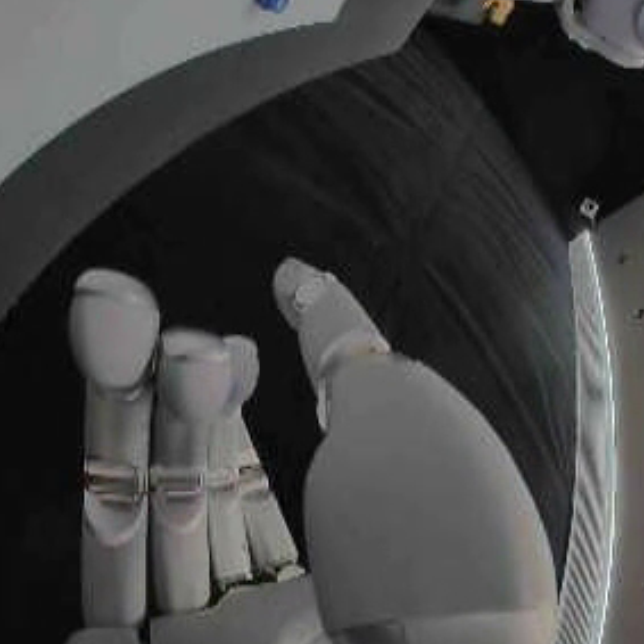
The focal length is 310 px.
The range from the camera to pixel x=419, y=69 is 1.656 metres.
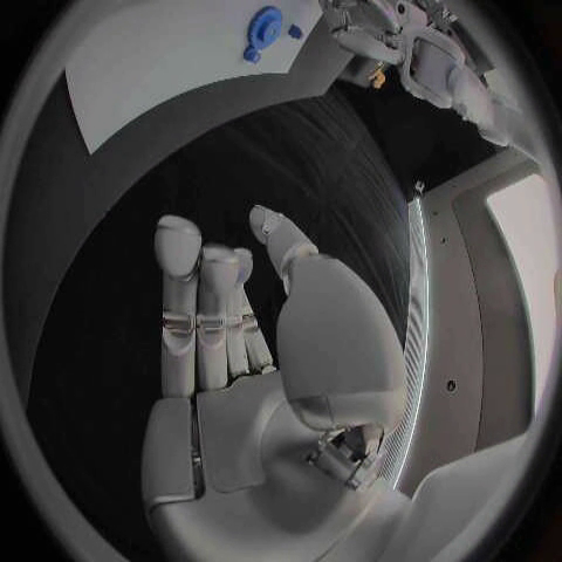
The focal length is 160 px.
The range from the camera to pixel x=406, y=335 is 1.028 metres.
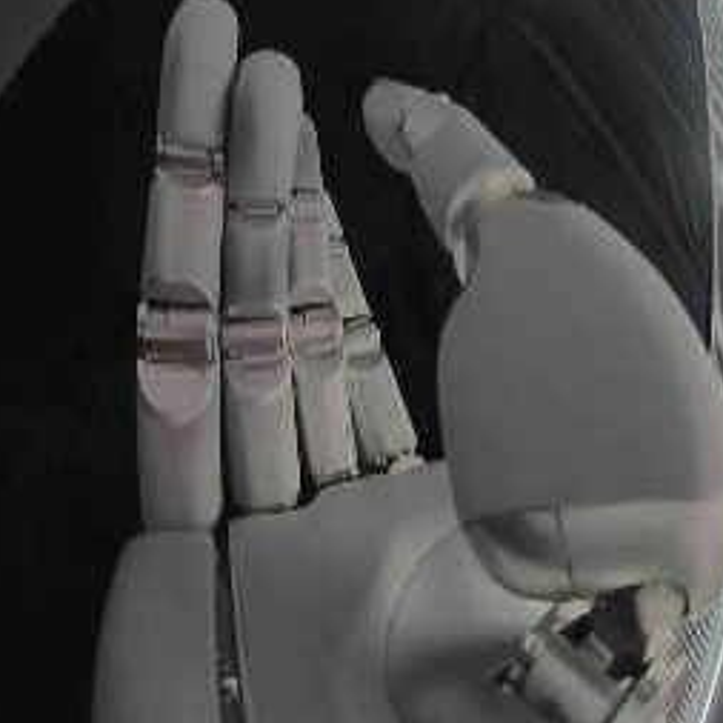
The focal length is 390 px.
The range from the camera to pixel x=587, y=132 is 0.756 metres.
